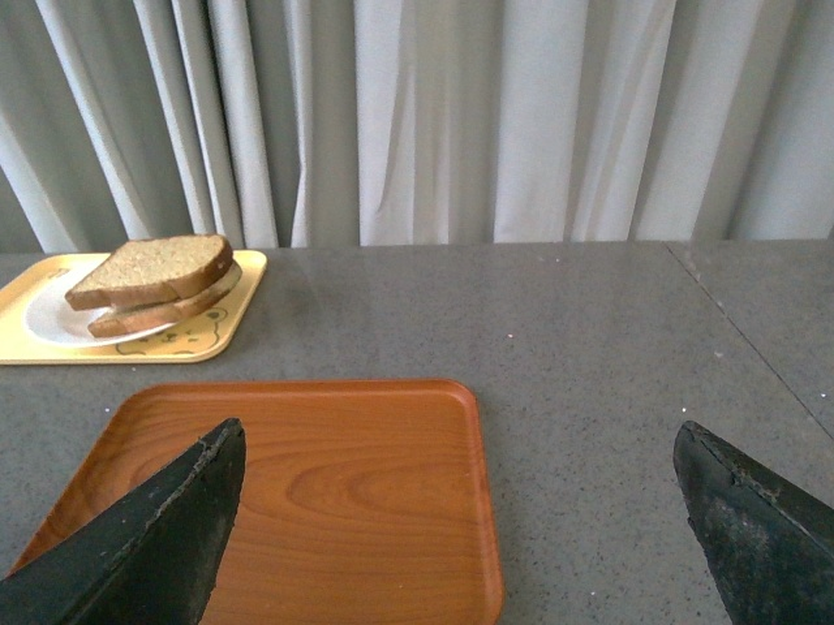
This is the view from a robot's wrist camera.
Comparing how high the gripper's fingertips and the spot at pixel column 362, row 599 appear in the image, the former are higher.
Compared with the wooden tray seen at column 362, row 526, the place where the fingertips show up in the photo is higher.
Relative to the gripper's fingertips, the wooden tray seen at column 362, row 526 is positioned 4.6 cm left, 22.9 cm down and 15.8 cm forward.
